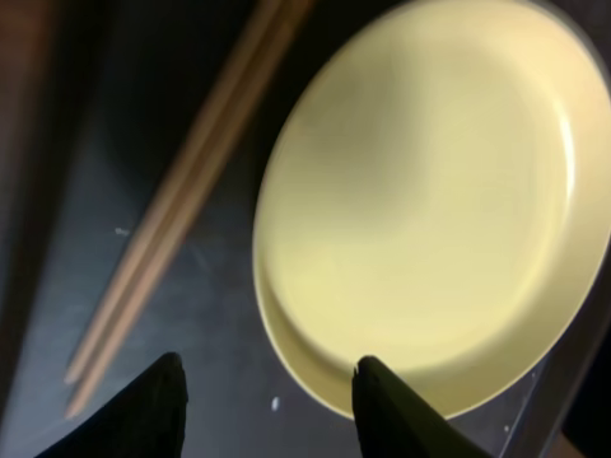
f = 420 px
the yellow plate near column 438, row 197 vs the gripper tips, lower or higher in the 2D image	Higher.
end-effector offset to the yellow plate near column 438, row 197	3.1 inches right, then 0.0 inches up, then 4.2 inches forward.
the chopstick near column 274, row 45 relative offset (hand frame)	0.1 inches right, then 2.6 inches up, then 3.7 inches forward.
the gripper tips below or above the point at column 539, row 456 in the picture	Above.
